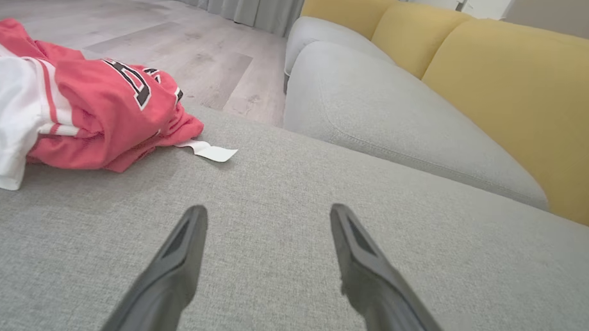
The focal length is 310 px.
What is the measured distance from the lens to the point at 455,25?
1.584 meters

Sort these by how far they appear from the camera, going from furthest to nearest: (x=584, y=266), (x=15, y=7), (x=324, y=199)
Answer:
(x=15, y=7)
(x=584, y=266)
(x=324, y=199)

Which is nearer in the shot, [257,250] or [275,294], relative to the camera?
[275,294]

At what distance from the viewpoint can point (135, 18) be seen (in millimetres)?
2170

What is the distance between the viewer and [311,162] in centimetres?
35.6

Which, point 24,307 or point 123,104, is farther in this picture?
point 123,104

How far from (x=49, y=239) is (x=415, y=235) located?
28.2cm

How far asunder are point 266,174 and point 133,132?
125 mm

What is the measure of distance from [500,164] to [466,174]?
0.132 m

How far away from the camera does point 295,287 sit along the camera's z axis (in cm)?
19.9

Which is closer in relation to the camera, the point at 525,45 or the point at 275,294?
the point at 275,294

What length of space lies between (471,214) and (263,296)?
0.291 meters

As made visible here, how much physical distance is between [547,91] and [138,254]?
108.9 centimetres

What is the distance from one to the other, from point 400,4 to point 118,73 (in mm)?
2654

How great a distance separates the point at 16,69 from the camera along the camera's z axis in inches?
8.59

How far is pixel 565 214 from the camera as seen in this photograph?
73.2cm

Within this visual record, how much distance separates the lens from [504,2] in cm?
173.6

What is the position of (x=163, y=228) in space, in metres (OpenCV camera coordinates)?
(-0.088, 0.042, 0.203)

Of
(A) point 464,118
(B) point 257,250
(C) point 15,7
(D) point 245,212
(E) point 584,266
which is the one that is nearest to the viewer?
(B) point 257,250

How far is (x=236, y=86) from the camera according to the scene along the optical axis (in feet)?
5.485

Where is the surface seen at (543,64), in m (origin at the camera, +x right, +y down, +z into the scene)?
(0.706, -0.286, 0.951)

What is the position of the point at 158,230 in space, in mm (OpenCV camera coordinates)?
(-90, 43, 199)

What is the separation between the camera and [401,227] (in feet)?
0.966
